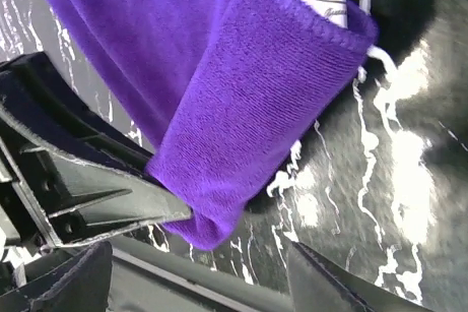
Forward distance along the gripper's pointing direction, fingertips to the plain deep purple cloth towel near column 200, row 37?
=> 13.1 centimeters
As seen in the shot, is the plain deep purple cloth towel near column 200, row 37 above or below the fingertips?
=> above
